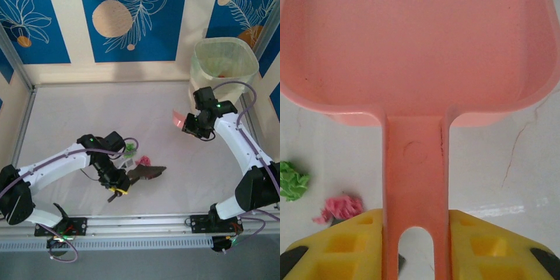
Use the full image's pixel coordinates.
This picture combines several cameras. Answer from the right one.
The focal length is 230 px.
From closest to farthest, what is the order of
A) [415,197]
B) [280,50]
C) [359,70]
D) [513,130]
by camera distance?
[415,197] < [280,50] < [359,70] < [513,130]

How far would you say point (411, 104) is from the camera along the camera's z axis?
12.5cm

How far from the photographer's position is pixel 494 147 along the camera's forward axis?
0.240 m

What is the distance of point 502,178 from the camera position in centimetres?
24.4

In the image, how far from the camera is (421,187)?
84 millimetres

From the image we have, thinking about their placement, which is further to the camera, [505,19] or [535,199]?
[535,199]

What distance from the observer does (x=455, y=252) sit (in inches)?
2.53

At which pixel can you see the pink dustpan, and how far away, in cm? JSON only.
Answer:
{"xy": [416, 58], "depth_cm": 12.7}

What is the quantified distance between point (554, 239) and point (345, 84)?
0.257 m

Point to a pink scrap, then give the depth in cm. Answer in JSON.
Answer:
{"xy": [340, 207], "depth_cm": 30.8}

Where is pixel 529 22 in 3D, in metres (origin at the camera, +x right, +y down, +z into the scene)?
(0.059, -0.063, 0.123)

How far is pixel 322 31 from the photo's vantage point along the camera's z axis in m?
0.124

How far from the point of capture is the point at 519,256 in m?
0.061

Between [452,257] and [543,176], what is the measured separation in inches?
7.91

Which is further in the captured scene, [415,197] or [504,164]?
[504,164]

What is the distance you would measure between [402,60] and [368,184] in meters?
0.203

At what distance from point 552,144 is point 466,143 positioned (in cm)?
8.2

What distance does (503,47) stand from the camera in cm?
12.7

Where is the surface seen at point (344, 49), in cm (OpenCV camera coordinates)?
(-4.1, -5.0, 12.4)
